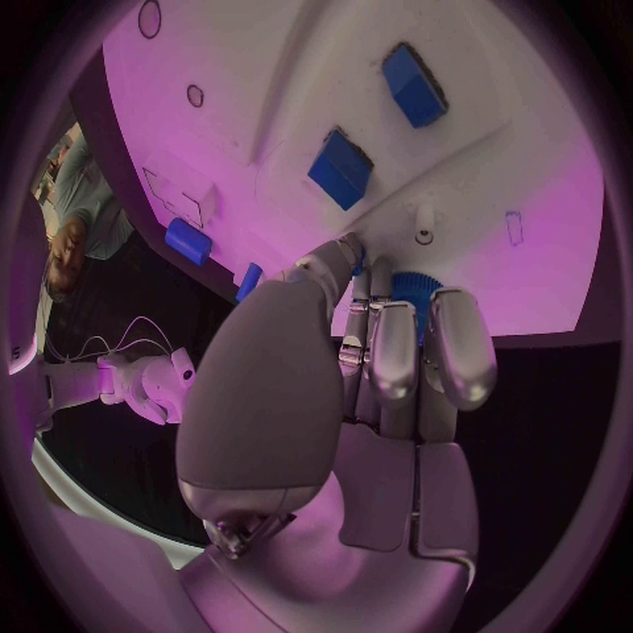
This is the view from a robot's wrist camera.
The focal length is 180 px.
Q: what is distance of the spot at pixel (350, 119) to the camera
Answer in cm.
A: It's 5.2 cm away.
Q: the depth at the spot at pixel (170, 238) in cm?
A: Approximately 17.7 cm.
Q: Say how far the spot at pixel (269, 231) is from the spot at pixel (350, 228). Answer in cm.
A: Approximately 7.7 cm.
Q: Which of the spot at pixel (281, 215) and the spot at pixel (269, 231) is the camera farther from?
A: It would be the spot at pixel (269, 231).
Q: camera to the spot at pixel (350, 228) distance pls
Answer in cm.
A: 11.0 cm, roughly.
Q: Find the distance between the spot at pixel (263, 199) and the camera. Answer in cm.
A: That's 11.9 cm.
